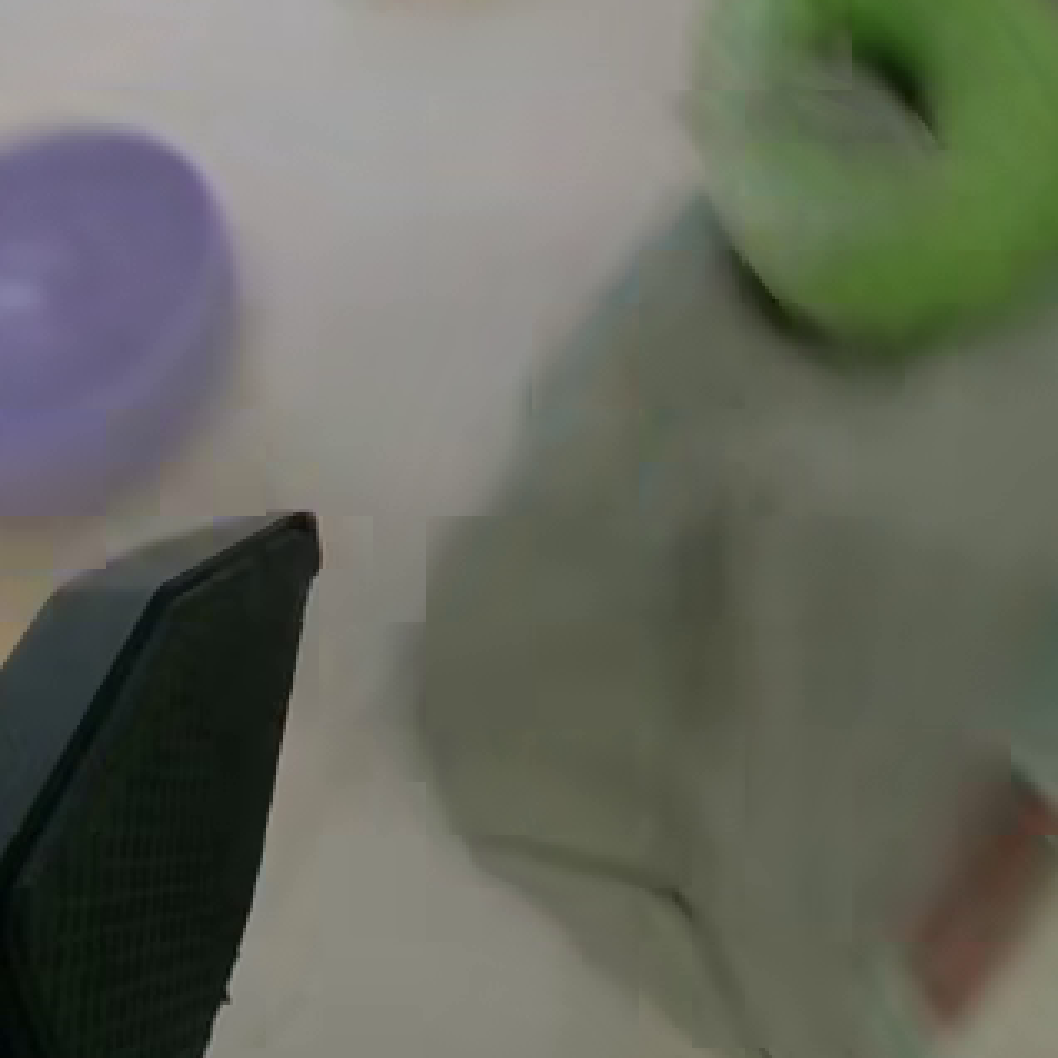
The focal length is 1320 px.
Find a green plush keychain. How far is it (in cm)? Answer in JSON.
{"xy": [893, 231], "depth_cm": 16.7}
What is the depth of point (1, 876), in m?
0.06
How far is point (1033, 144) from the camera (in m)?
0.17
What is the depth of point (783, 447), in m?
0.16
